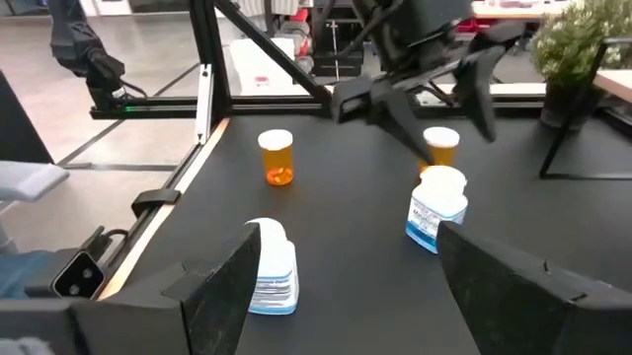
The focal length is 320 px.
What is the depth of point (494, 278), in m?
0.076
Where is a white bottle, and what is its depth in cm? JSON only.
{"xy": [439, 200], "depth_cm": 30.7}
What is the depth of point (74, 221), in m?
1.611
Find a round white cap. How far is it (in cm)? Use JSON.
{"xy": [275, 139], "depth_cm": 42.4}
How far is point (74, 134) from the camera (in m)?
2.380
